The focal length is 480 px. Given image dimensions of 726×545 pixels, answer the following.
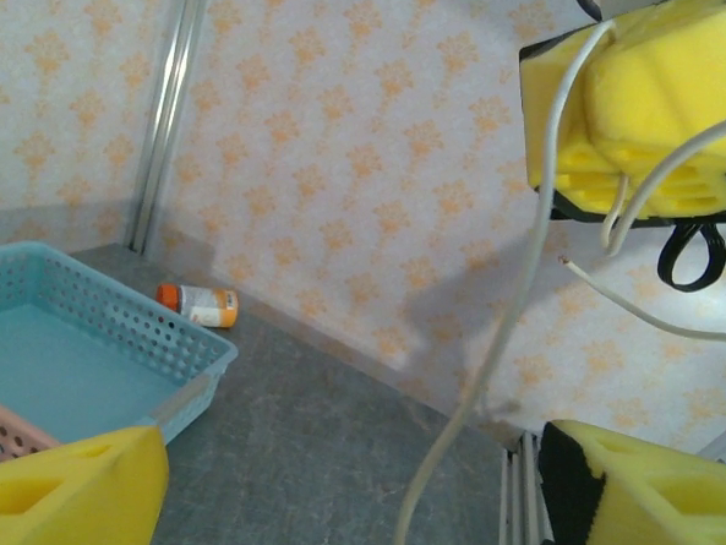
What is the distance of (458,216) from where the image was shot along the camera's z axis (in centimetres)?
70.2

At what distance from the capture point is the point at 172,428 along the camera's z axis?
45.0 cm

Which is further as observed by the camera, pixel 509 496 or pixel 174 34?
pixel 174 34

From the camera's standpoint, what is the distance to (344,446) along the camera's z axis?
22.20 inches

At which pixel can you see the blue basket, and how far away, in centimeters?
(108, 310), 54.5 centimeters

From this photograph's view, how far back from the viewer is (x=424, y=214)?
28.15 inches

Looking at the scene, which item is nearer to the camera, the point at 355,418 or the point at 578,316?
the point at 355,418

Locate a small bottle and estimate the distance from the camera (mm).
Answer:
(200,303), 648 mm

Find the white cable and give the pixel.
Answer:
[540,219]

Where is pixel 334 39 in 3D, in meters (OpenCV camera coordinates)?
(-0.041, -0.336, 0.690)

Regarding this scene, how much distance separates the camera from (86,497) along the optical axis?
0.064 m

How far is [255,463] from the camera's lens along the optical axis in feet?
1.601

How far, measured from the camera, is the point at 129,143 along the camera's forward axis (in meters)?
0.753

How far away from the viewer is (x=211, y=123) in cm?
77.2

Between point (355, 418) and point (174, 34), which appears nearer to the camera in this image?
point (355, 418)

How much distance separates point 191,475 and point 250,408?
12.1 centimetres

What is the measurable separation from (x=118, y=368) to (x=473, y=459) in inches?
17.82

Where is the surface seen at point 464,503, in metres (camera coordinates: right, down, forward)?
(0.116, 0.264, 0.551)

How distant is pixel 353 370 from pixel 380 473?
0.644ft

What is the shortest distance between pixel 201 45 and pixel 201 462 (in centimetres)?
61.9
